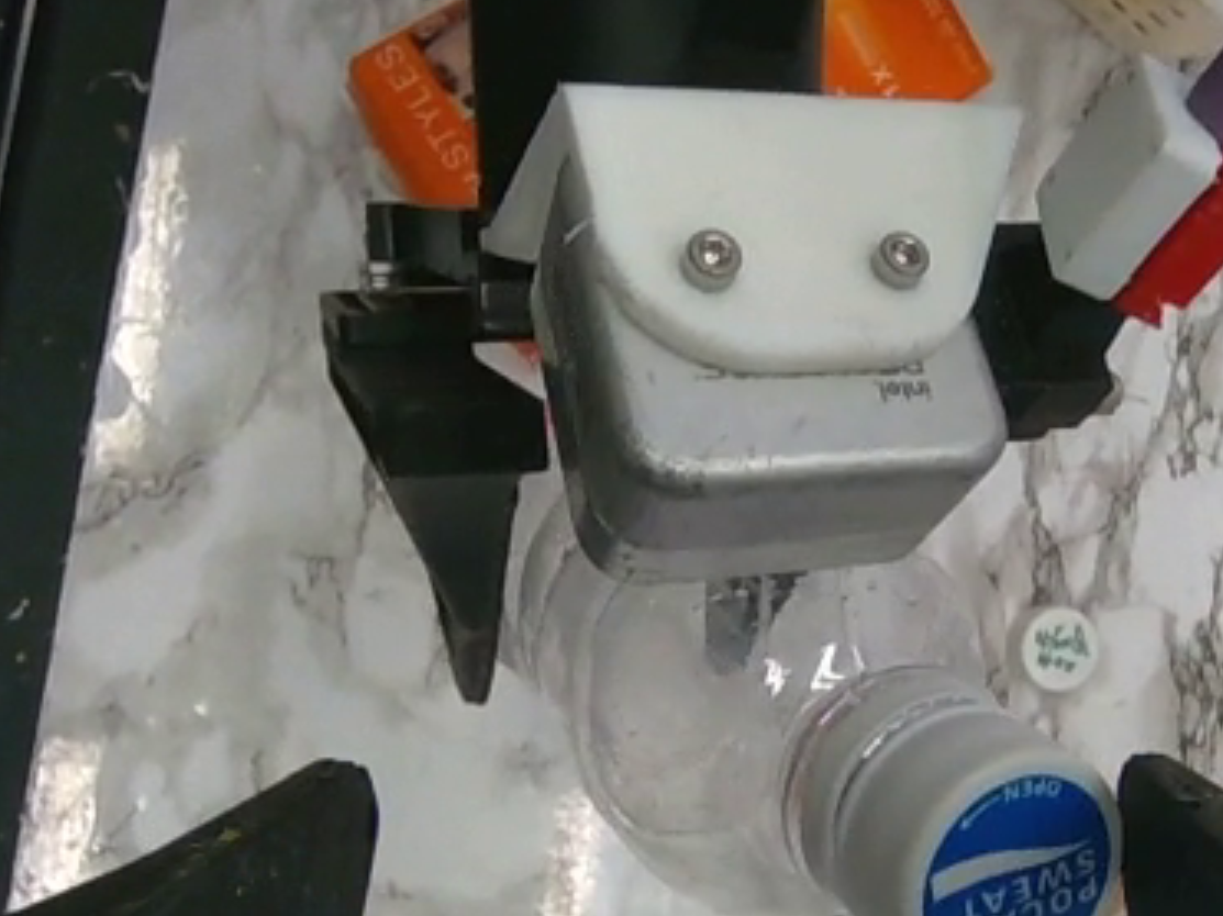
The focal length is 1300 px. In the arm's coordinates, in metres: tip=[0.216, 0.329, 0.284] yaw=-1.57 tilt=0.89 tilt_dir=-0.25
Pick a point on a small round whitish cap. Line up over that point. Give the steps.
Small round whitish cap: pixel (960, 835)
Going straight down, the gripper lands at: (704, 772)
Gap right in the picture ≈ 0.019 m
Gap up in the picture ≈ -0.003 m
Picture right, in the arm's axes = (cos(yaw), sin(yaw)) = (cos(-1.57), sin(-1.57)) = (0.001, -1.000)
Picture up, in the arm's axes = (-sin(yaw), cos(yaw)) = (1.000, 0.001)
Move = gap right * picture right + gap up * picture up = 0.019 * (0.001, -1.000) + (-0.003) * (1.000, 0.001) = (-0.003, -0.019) m
Target = tip + move = (0.216, 0.329) + (-0.003, -0.019) = (0.213, 0.310) m
Length of the move = sqrt((-0.003)^2 + (-0.019)^2) = 0.019 m
Lined up before the move (within 0.02 m)? 0.019 < 0.02, so yes
